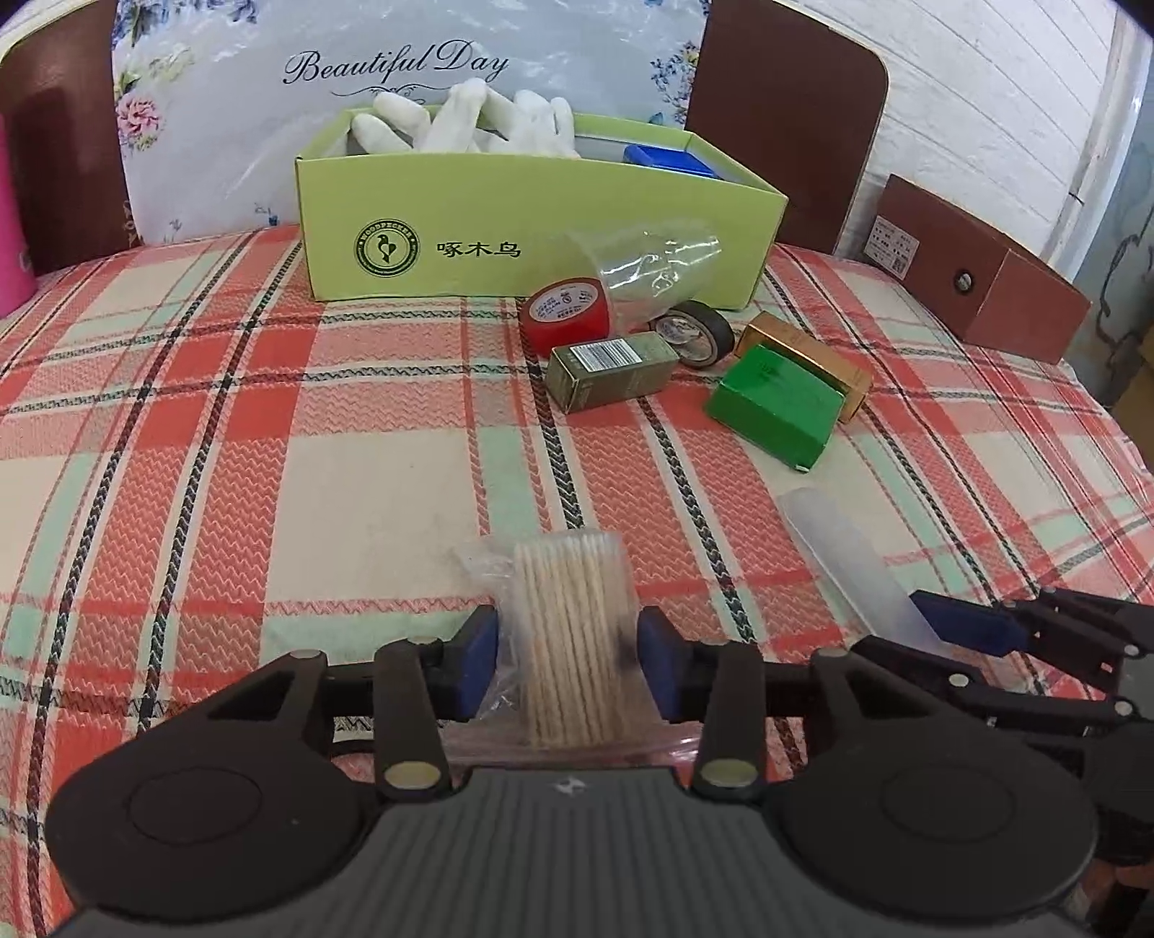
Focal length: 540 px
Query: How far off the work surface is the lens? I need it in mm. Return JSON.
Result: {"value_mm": 158}
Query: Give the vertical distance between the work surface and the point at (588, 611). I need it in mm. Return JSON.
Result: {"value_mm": 26}
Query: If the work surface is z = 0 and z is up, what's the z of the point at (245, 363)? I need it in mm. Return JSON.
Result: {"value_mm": 0}
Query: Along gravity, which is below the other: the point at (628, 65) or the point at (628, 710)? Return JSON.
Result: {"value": "point at (628, 710)"}
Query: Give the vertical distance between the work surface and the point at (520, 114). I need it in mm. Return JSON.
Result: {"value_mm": 88}
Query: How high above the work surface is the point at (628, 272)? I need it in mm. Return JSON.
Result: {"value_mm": 49}
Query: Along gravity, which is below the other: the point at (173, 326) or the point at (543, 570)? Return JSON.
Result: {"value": "point at (173, 326)"}
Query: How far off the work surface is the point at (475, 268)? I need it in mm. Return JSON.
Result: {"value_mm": 19}
